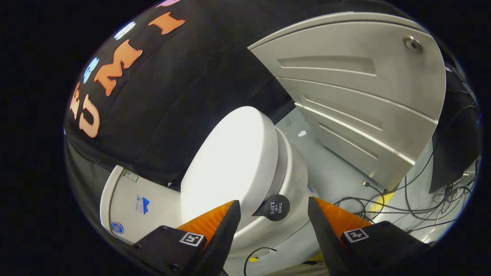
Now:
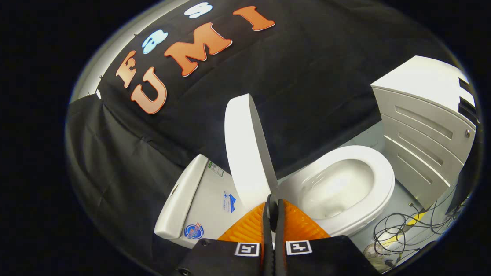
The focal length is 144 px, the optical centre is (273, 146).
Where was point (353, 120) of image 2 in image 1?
[280, 97]
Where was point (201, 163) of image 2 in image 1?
[116, 173]
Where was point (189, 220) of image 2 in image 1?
[112, 219]
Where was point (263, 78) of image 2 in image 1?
[170, 76]
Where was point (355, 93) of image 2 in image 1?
hidden
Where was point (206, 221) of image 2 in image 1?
[123, 220]
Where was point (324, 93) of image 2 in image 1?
[237, 74]
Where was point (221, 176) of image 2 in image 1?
[135, 181]
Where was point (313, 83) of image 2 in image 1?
[222, 67]
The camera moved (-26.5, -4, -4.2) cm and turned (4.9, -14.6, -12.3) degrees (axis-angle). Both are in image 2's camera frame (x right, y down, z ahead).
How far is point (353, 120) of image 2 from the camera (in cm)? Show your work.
Match in image 1: (280, 97)
Lens distortion: too large to triangulate
Estimated depth ≈ 102.1 cm
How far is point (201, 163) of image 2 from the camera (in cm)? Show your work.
Match in image 1: (116, 173)
Lens distortion: too large to triangulate
Estimated depth ≈ 43.9 cm
